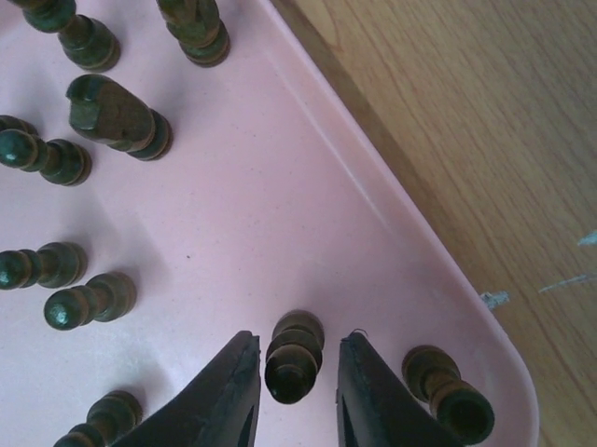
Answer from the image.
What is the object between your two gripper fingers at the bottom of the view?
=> It is a dark chess piece with a flat-looking top.
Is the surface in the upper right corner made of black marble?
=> No, it looks like brown wood.
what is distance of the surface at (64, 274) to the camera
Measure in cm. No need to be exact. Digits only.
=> 12
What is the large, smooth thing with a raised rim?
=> A pink tray
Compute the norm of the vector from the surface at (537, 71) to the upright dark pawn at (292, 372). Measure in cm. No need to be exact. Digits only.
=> 12
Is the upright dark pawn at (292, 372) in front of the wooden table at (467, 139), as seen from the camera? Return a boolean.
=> true
